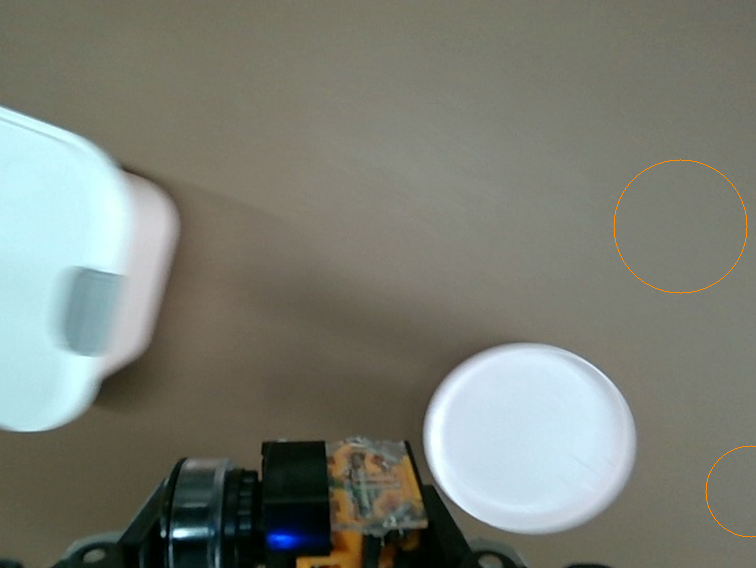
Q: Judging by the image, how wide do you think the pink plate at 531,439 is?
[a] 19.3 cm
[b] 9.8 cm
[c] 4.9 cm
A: [a]
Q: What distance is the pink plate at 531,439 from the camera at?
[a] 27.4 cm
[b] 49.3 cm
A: [b]
